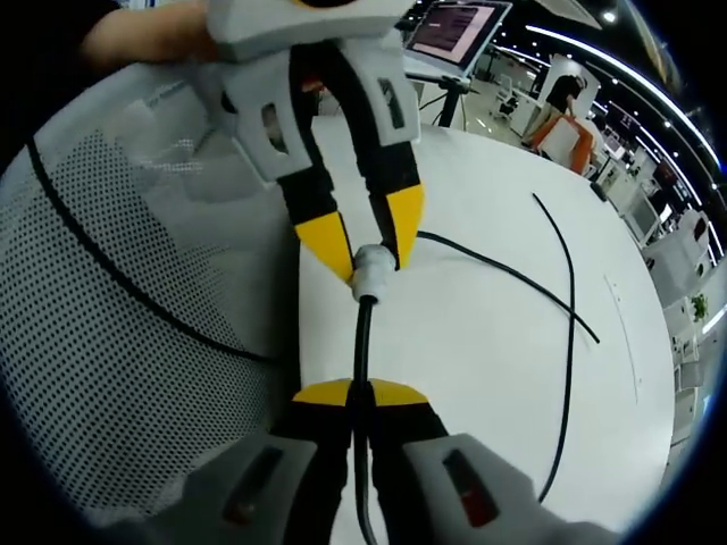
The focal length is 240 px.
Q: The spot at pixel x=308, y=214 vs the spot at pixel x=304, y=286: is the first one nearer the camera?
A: Yes.
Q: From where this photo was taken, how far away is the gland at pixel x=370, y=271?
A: 0.117 meters.
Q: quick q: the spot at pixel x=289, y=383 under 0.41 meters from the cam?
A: Yes.
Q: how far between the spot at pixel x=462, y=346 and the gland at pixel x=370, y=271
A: 0.147 meters.
